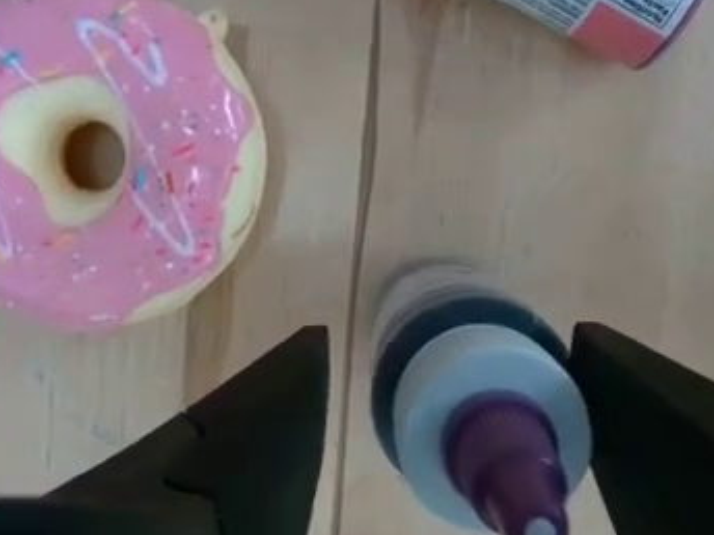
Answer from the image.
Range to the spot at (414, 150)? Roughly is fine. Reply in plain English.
That's 18 centimeters.

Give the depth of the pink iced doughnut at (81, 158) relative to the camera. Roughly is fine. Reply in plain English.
Roughly 18 centimeters from the viewpoint.

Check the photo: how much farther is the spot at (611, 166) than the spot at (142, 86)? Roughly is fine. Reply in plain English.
3 centimeters more distance.

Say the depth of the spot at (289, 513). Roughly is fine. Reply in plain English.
Somewhere near 8 centimeters.

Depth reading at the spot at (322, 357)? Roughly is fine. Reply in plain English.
Close to 10 centimeters.

